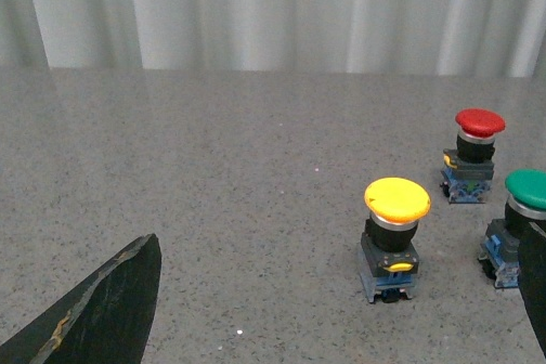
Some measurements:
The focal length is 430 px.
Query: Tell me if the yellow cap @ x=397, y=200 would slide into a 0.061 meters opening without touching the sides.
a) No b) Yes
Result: b
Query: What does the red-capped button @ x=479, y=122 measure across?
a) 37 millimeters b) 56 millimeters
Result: a
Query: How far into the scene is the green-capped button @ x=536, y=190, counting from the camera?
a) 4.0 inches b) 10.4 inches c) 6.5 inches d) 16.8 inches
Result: b
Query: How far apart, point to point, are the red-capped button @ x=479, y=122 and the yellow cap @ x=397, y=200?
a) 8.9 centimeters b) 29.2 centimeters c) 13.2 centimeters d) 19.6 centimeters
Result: c
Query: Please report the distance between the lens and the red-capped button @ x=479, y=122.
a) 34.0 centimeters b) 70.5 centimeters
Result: a
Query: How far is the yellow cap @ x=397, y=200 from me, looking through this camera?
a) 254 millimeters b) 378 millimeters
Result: a
